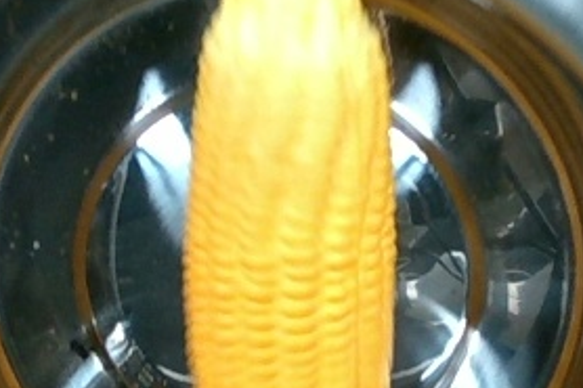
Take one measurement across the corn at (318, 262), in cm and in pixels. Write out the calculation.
Real size: about 4.5 cm
Endpoints: (185, 262), (393, 262)
Size in pixels = 393 - 185 = 208 px
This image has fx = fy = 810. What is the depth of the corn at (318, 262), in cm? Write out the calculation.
Distance from the camera = focal length * real size / size in pixels = 810 * 4.5 / 208 = 17.5 cm
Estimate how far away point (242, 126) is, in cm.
15.9
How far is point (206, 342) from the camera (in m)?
0.18
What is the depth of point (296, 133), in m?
0.16
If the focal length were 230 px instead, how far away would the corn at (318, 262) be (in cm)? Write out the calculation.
Distance from the camera = focal length * real size / size in pixels = 230 * 4.5 / 208 = 5.0 cm
